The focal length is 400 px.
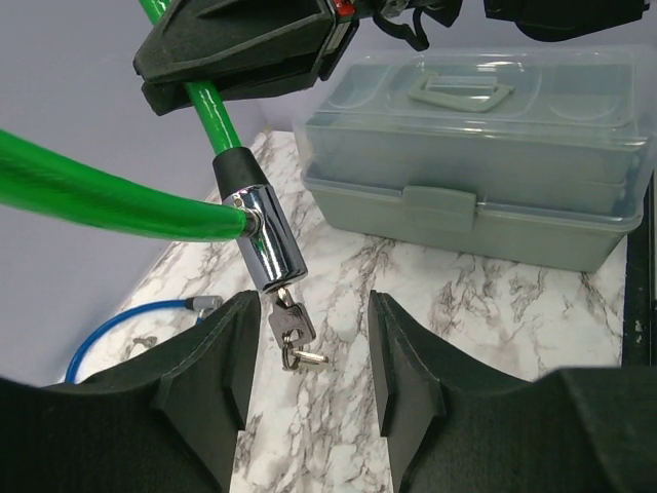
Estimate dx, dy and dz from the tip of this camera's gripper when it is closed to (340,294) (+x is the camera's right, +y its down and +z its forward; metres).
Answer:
(0.019, 0.044, 0.445)

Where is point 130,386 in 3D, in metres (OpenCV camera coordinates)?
(-0.031, 0.021, 0.062)

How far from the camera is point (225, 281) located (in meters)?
0.660

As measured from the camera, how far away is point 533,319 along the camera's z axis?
0.504 meters

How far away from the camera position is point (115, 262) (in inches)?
26.15

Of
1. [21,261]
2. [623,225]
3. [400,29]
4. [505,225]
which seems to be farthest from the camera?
[21,261]

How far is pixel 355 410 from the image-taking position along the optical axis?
0.484m

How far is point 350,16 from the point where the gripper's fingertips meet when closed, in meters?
0.124

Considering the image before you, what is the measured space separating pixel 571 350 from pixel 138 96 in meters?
0.721

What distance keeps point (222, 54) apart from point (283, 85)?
0.047m

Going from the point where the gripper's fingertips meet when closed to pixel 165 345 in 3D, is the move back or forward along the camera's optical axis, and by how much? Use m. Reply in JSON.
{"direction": "back", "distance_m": 0.056}

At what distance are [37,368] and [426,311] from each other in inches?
22.38

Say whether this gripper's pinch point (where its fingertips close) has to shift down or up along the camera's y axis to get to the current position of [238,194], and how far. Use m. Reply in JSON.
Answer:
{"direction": "up", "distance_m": 0.040}

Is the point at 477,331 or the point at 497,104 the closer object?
the point at 497,104

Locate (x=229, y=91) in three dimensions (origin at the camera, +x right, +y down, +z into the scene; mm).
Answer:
(-48, -74, 187)

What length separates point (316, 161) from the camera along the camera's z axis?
1.897 feet

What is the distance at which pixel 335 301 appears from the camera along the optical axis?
1.930 ft

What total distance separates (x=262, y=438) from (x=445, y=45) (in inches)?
25.41

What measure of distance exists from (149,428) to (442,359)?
0.184 ft

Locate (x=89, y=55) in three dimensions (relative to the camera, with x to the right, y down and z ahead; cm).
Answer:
(-34.5, -27.8, 56.6)

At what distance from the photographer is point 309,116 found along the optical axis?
541 millimetres

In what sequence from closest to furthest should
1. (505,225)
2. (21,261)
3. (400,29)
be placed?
(400,29)
(505,225)
(21,261)

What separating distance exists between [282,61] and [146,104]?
22.73 inches

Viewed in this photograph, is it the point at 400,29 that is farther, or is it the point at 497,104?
the point at 497,104

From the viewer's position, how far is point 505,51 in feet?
1.669

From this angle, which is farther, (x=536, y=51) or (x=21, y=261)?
(x=21, y=261)

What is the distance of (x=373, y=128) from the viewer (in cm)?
49.2
